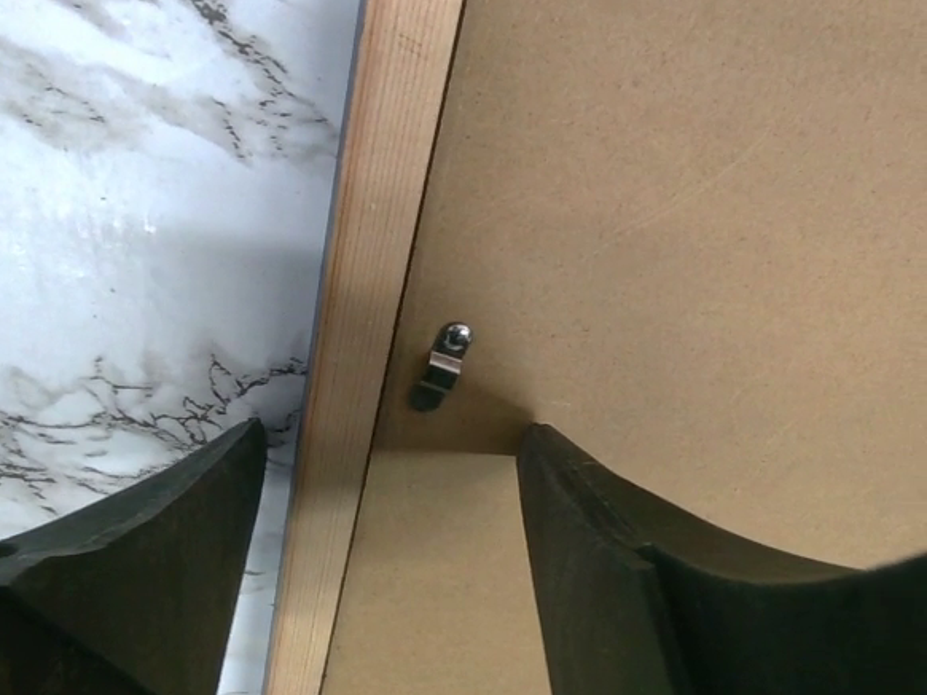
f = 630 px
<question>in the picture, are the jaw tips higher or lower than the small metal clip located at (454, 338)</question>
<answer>Lower</answer>
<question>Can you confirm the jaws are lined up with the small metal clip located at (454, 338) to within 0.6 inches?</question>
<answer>No</answer>
